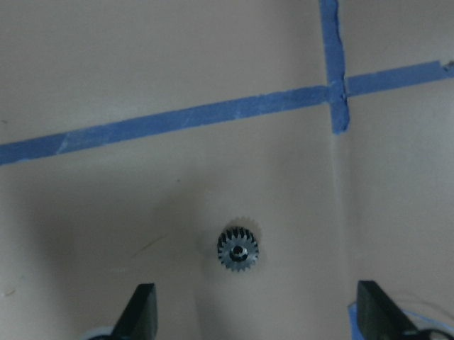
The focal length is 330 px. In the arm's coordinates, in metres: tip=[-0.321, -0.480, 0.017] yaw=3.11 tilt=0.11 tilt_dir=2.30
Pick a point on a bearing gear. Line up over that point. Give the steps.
Bearing gear: pixel (237, 244)
Spot straight below the gripper: (248, 269)
Offset right in the picture ≈ -0.006 m
Offset up in the picture ≈ 0.015 m
Picture right, in the arm's axes = (cos(yaw), sin(yaw)) = (cos(3.11), sin(3.11)) = (-1.000, 0.032)
Picture up, in the arm's axes = (-sin(yaw), cos(yaw)) = (-0.032, -1.000)
Move = offset right × picture right + offset up × picture up = -0.006 × (-1.000, 0.032) + 0.015 × (-0.032, -1.000) = (0.006, -0.015) m
New position = tip + move = (-0.321, -0.480) + (0.006, -0.015) = (-0.315, -0.495) m
Length of the move = √(0.006² + (-0.015)²) = 0.016 m
Lined up before moving (within 0.02 m)? 0.016 < 0.02, so yes
